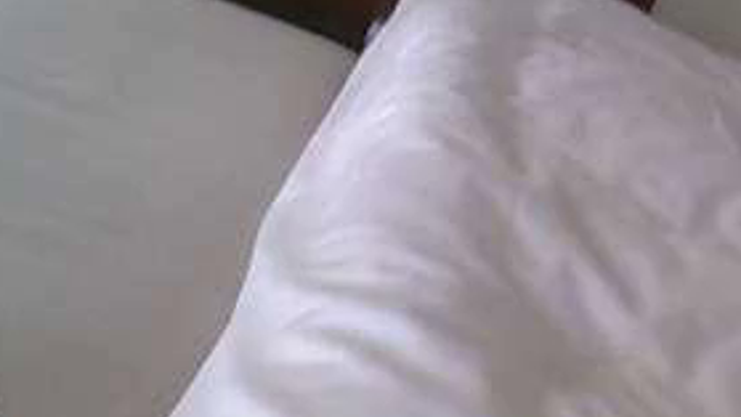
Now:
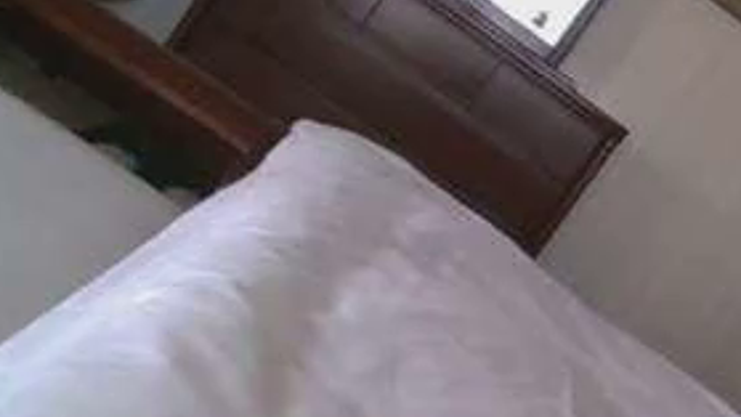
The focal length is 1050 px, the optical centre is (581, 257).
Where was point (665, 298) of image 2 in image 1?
out of view
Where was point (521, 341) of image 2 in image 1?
[670, 87]
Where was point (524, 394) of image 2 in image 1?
[686, 126]
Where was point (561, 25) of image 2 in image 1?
out of view
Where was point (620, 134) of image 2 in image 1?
out of view
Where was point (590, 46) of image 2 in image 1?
out of view
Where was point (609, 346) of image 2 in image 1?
out of view
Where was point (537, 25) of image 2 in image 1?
out of view
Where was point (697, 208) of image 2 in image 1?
out of view
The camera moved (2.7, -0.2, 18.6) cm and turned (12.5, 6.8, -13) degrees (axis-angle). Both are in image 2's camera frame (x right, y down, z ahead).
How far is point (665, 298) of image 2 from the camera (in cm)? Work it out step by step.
Match in image 1: out of view, so can't triangulate
Depth by eye ≈ 354.5 cm
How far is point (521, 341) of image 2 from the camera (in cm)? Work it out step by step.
Match in image 1: (670, 87)
Lens distortion: small
With the camera's turn undone = (670, 87) rotated by (-12.5, -6.8, 13) degrees = (555, 326)
Parallax in x = 555 - 521 = 34 px
Pixels from centre = 555 - 581 = -26 px
Depth = (focal length × move right - pixels from centre × move ahead) / parallax = (1050 × 2.7 - (-26) × 18.6) / 34 = (2835 - (-483.6)) / 34 = 3318.6 / 34 = 97.6 cm
